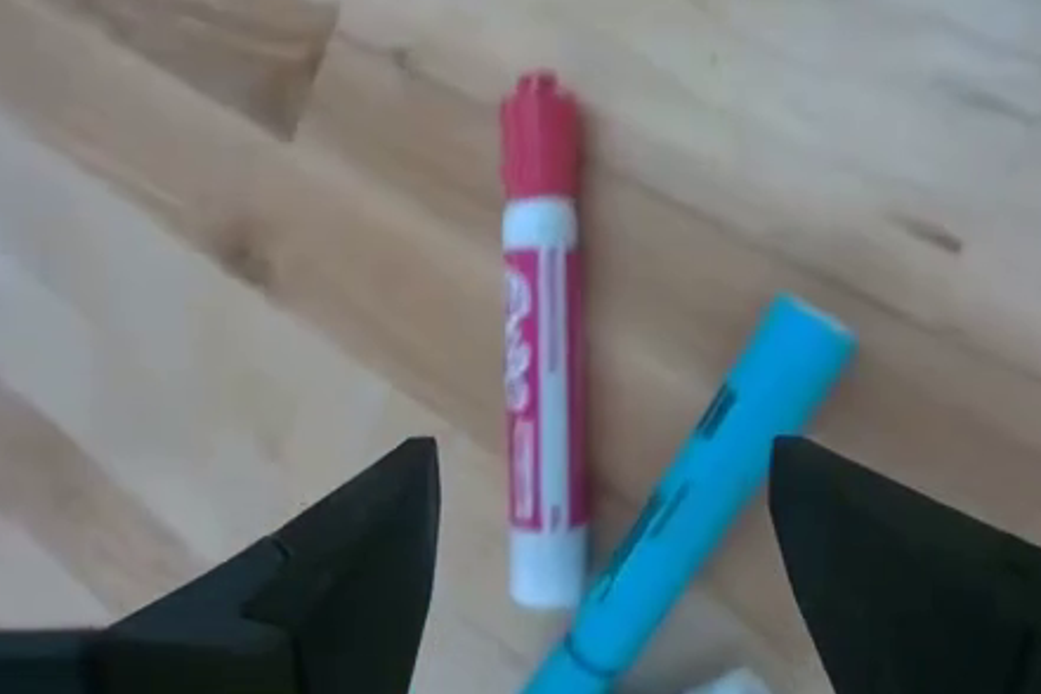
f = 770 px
Suppose the pink marker seen at column 541, row 123 stays put and the light-blue marker seen at column 799, row 350 is blown toward it. Would the light-blue marker seen at column 799, row 350 drift to the right in the photo?
No
Drawing a vertical line through the pink marker seen at column 541, row 123, how many of the light-blue marker seen at column 799, row 350 and the pink marker seen at column 541, row 123 lie strictly to its left in the picture: none or one?
None
